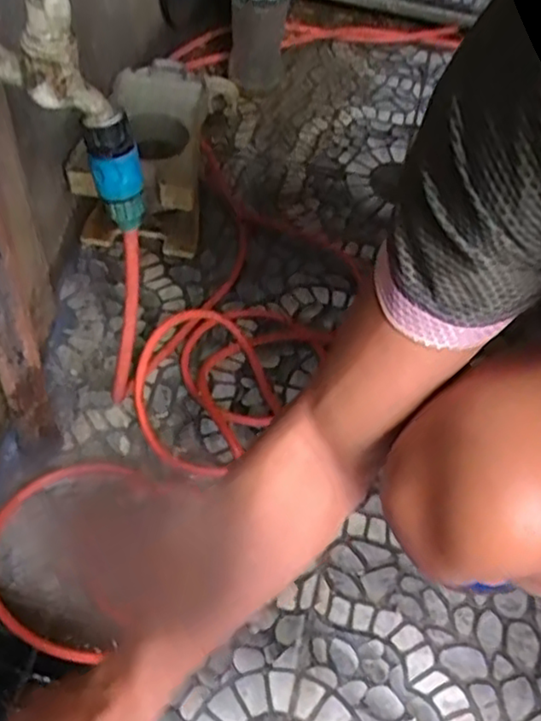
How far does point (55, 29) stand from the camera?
0.406 m

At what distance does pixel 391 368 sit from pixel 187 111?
67.0 cm

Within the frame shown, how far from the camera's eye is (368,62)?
1195 millimetres

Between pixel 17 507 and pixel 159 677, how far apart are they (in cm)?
29.8

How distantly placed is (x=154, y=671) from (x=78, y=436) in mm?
358

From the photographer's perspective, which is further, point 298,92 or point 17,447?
point 298,92

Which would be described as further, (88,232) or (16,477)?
(88,232)

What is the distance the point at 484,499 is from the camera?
1.104 ft

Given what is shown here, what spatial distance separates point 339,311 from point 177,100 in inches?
14.41

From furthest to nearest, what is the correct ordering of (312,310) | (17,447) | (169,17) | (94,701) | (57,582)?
(169,17) > (312,310) > (17,447) > (57,582) > (94,701)

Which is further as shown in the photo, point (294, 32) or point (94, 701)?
point (294, 32)

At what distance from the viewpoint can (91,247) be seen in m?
0.906

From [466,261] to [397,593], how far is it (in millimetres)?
438

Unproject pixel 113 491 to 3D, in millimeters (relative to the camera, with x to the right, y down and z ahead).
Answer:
(-165, 138, 694)

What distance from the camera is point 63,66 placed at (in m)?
0.418

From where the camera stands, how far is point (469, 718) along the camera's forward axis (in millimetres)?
601

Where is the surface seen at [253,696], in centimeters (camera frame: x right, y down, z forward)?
(-1.5, 30.7, 59.6)

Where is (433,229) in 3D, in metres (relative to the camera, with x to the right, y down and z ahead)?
(0.076, -0.061, 0.336)

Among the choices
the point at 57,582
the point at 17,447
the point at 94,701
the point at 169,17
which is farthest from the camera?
the point at 169,17

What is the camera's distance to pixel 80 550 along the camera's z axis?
26.12 inches

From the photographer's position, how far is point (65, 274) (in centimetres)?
87.8

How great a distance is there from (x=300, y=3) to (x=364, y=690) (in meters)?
1.157

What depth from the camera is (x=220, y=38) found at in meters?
1.192
